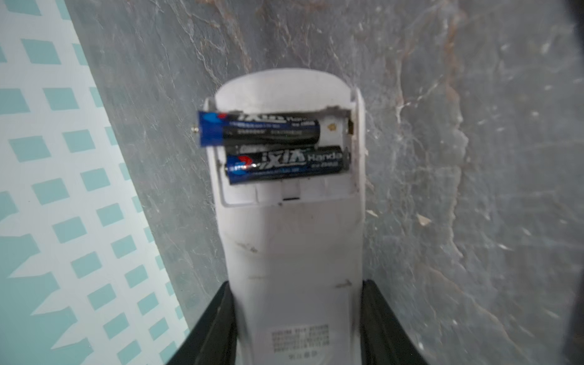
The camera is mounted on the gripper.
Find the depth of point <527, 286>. Somewhere near 8.3 cm.
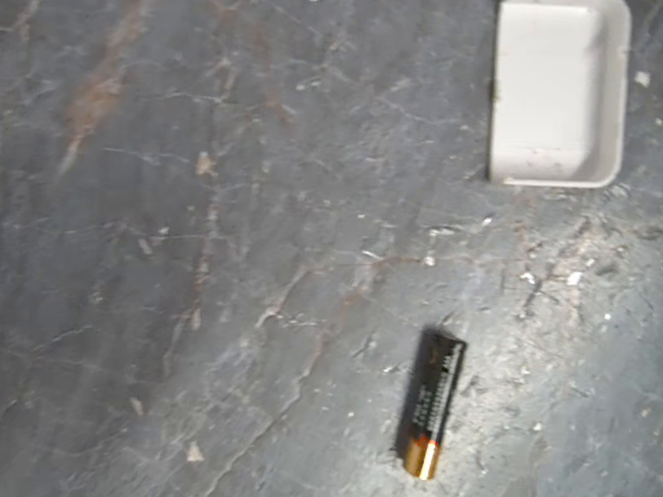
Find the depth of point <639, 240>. Somewhere near 19.9 cm.
